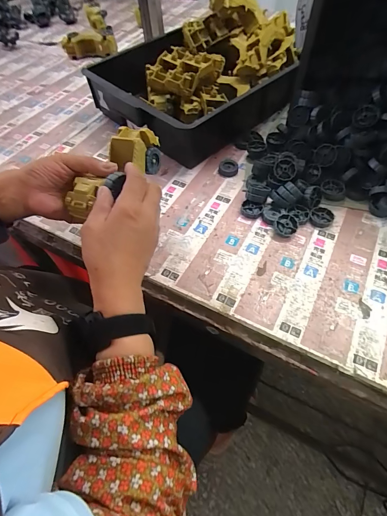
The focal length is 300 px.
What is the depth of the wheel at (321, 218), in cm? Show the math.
Opposite edges: (309, 217), (334, 217)
Physical size ≈ 4.4 cm
Apparent size = 334 − 309 = 25 px
Depth = focal length × physical size ÷ apparent size = 300 × 4.4 ÷ 25 = 52.8 cm
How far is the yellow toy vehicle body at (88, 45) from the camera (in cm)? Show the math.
Opposite edges: (61, 47), (116, 42)
Physical size ≈ 17.6 cm
Apparent size = √((116 − 61)² + (47 − 42)²) = 55 px
Depth = focal length × physical size ÷ apparent size = 300 × 17.6 ÷ 55 = 96.0 cm
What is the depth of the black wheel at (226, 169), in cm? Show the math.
Opposite edges: (217, 168), (238, 168)
Physical size ≈ 4.2 cm
Apparent size = 238 − 217 = 21 px
Depth = focal length × physical size ÷ apparent size = 300 × 4.2 ÷ 21 = 60.0 cm
